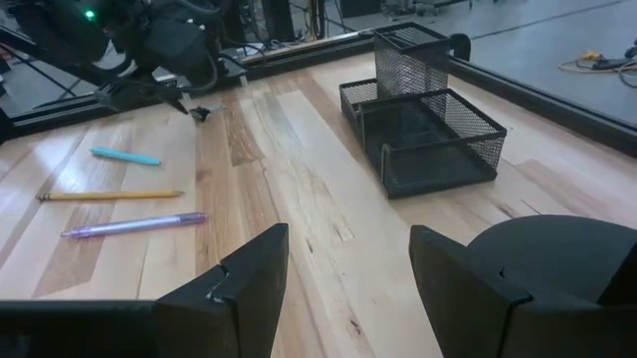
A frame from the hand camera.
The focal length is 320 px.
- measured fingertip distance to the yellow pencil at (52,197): 42.0 cm
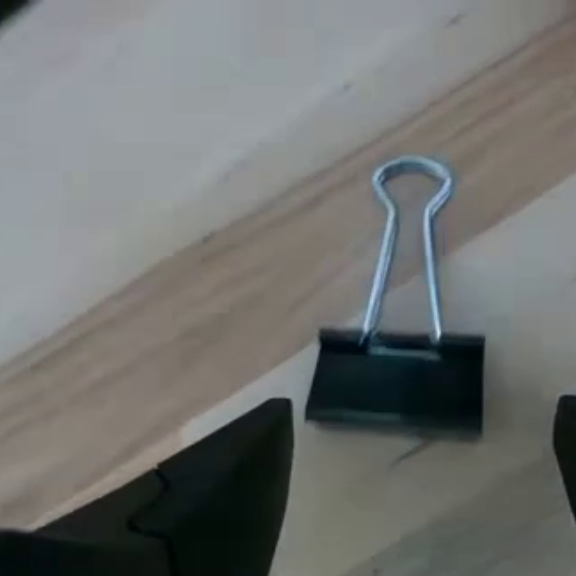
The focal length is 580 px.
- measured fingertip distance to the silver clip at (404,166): 5.4 cm
